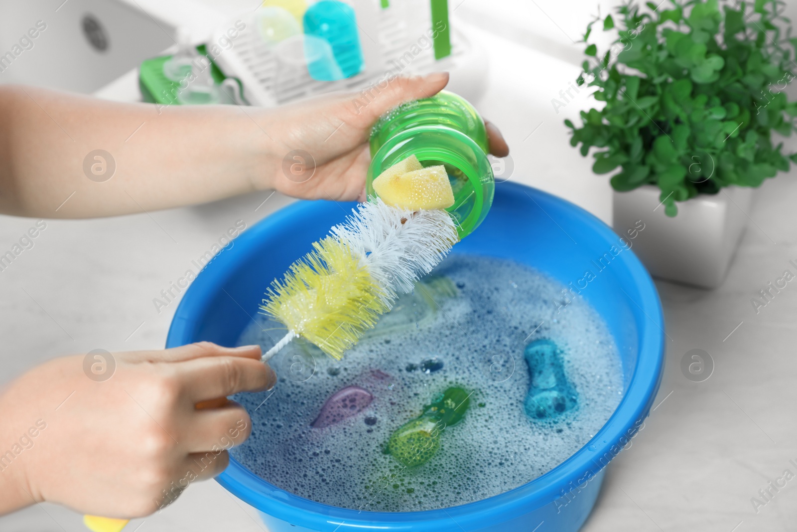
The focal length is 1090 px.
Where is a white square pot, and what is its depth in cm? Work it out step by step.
Position in the image: (685, 233)
Edge pixels: (614, 227), (740, 238)
Size in the image = sqrt((740 - 614)^2 + (238 - 227)^2) = 126 px
Actual size ≈ 9.0 cm
Depth = focal length * actual size / size in the image = 1090 * 9.0 / 126 = 77.9 cm
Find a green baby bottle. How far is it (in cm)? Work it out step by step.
Position in the image: (437, 147)
Edge pixels: (394, 108), (491, 198)
Size in the image = sqrt((491 - 394)^2 + (198 - 108)^2) = 132 px
Actual size ≈ 8.1 cm
Depth = focal length * actual size / size in the image = 1090 * 8.1 / 132 = 66.9 cm
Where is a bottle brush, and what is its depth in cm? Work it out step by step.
Position in the image: (366, 262)
Edge pixels: (264, 360), (447, 182)
Size in the image = sqrt((447 - 264)^2 + (360 - 182)^2) = 255 px
Actual size ≈ 15.2 cm
Depth = focal length * actual size / size in the image = 1090 * 15.2 / 255 = 65.0 cm
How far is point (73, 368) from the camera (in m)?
0.593
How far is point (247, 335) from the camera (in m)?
0.757
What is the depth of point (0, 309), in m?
0.868
